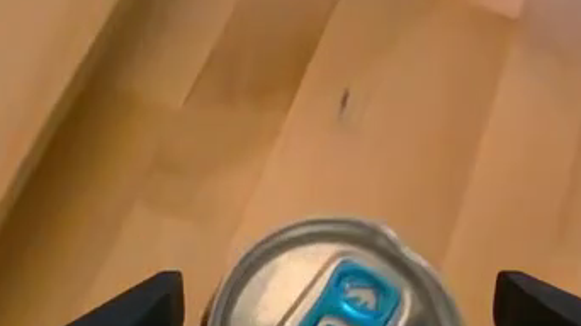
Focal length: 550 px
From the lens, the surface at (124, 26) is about 27.8 cm away.
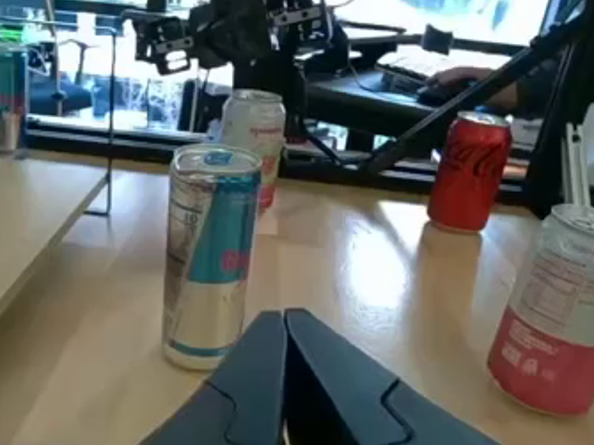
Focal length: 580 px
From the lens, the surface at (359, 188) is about 75.2 cm away.
